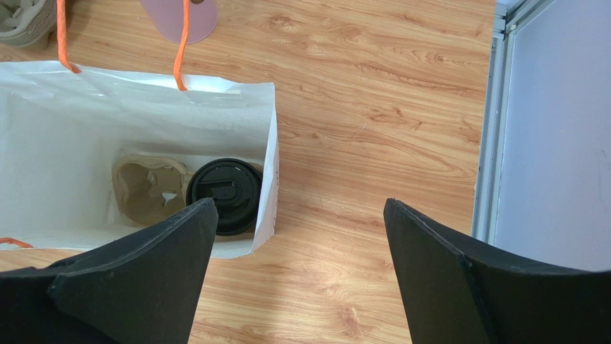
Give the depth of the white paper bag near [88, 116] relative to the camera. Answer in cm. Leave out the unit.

29.5

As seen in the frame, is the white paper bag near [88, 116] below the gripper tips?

no

